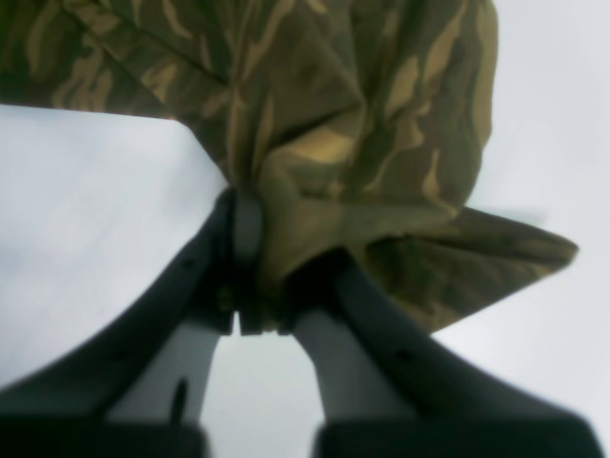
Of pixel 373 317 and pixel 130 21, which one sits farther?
pixel 130 21

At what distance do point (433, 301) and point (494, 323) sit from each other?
7.1 cm

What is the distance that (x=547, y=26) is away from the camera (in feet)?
0.801

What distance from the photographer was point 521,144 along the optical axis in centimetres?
23.9

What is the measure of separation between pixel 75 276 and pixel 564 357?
313mm

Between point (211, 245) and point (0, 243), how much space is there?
20.3 centimetres

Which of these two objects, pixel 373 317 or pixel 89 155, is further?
pixel 89 155

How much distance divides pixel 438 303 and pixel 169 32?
20.3cm

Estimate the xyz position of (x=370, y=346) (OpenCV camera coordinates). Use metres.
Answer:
(0.011, 0.020, 0.062)

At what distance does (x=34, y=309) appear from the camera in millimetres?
203

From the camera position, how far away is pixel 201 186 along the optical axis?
8.51 inches

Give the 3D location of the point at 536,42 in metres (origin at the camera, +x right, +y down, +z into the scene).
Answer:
(0.149, -0.121, 0.242)

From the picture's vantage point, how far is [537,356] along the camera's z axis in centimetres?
23.5

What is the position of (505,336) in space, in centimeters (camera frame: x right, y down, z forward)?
(12.5, 6.7, 23.4)

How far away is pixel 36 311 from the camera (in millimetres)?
203

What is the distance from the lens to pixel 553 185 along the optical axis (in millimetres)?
240

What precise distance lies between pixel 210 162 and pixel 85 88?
81 millimetres

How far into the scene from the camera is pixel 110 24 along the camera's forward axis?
0.588ft

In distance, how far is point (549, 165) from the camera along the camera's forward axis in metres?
0.240

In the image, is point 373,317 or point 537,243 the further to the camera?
point 537,243

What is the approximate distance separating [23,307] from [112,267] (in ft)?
0.207
